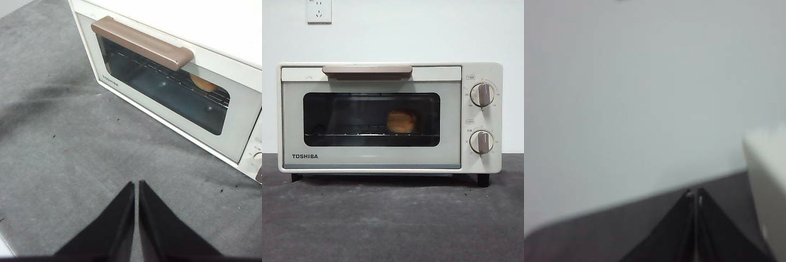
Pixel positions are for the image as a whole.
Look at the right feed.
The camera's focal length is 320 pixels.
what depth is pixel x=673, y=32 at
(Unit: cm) Its depth is about 69.5 centimeters.
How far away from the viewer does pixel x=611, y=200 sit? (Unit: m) Approximately 0.807 meters.
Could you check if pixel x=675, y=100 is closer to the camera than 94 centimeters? Yes.
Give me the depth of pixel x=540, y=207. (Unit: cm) I'd estimate 80.7 centimeters.
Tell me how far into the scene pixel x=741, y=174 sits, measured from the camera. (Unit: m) 0.773 meters.
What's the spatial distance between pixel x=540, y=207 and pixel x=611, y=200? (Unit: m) I get 0.162 meters.
